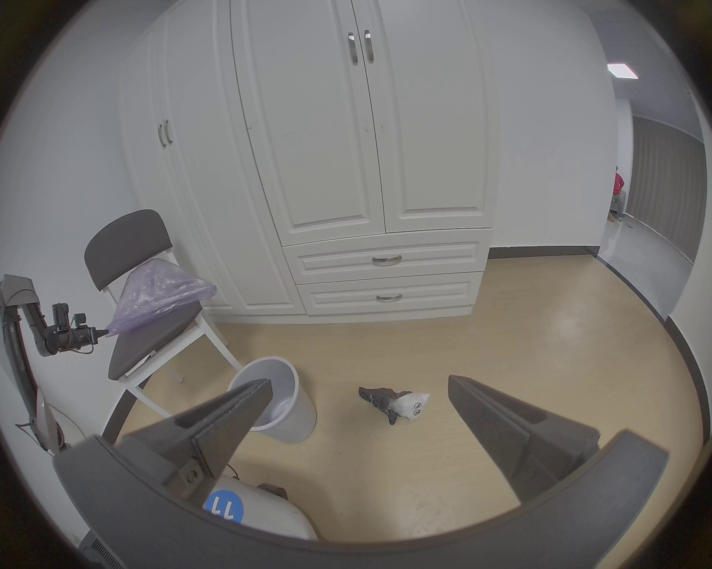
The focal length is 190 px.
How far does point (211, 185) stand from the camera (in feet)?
1.889

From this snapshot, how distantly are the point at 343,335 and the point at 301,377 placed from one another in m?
0.272

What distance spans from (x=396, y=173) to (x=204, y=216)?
77.4 centimetres

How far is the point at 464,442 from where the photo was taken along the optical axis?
17.28 inches

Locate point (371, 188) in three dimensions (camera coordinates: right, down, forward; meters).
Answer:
(0.049, -0.307, 0.570)

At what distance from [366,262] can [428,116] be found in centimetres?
53.2

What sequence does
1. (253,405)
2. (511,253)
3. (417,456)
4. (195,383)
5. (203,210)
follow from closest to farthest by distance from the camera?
1. (253,405)
2. (417,456)
3. (203,210)
4. (195,383)
5. (511,253)

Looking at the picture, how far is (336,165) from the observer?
536 millimetres

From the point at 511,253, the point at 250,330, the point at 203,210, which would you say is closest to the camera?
the point at 203,210

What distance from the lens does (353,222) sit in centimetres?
64.1

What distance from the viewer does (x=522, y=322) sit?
754 millimetres

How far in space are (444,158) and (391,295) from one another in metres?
0.547

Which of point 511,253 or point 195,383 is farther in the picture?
point 511,253

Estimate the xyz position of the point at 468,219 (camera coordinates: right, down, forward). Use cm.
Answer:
(39.0, -22.9, 58.9)

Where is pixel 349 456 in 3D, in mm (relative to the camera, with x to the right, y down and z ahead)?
(-20, 525, 470)

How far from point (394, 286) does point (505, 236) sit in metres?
1.039

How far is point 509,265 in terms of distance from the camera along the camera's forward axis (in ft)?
3.770

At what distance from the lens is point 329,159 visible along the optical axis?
1.723ft

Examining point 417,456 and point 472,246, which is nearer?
point 417,456

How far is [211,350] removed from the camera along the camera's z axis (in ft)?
2.922

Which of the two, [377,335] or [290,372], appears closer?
[290,372]

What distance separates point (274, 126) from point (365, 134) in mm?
289

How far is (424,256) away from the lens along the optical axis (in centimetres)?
69.1
